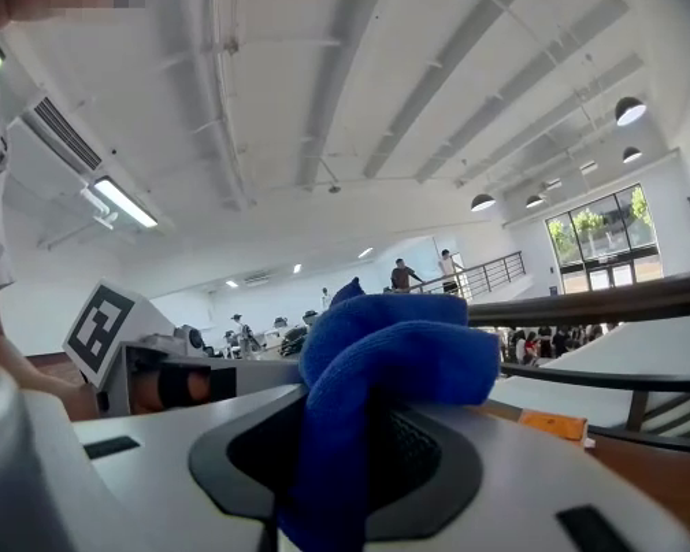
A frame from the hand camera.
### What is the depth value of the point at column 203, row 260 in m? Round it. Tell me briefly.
It's 3.5 m away.

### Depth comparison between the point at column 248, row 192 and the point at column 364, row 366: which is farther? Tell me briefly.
The point at column 248, row 192 is the more distant one.

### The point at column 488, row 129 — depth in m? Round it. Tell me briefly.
Approximately 3.2 m.

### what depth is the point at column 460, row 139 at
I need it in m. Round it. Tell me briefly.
Approximately 3.6 m.

